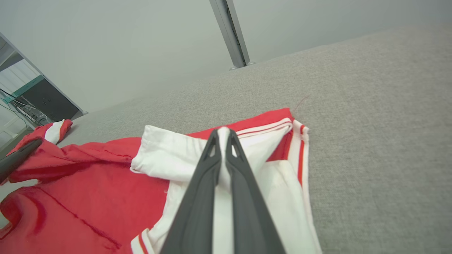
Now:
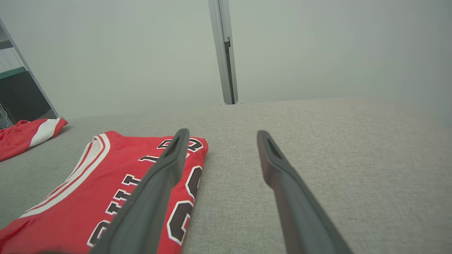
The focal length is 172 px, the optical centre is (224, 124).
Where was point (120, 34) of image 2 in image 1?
[103, 12]
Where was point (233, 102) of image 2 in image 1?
[244, 63]
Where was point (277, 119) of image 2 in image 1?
[289, 80]
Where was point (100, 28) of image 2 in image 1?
[82, 11]
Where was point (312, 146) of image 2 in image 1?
[342, 120]
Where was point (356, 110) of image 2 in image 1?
[414, 45]
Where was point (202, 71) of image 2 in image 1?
[199, 33]
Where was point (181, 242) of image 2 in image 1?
out of view
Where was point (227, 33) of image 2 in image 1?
out of view
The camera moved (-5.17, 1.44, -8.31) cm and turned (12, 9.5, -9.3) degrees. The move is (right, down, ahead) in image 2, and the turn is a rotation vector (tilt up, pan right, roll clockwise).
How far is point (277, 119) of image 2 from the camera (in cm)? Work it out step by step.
In image 1: (289, 80)
Lens distortion: small
Without the rotation = (289, 80) rotated by (-12, -9.5, 9.3) degrees = (260, 126)
Parallax in x = 260 - 277 = -17 px
Pixels from centre = 260 - 224 = 36 px
Depth = (focal length * move right - pixels from centre * move ahead) / parallax = (172 * (-5.17) - 36 * (-8.31)) / (-17) = (-889.24 - (-299.16)) / (-17) = -590.08 / (-17) = 34.7 cm
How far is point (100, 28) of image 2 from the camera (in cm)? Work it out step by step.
In image 1: (82, 11)
Lens distortion: too large to triangulate
Depth by eye: about 67.8 cm
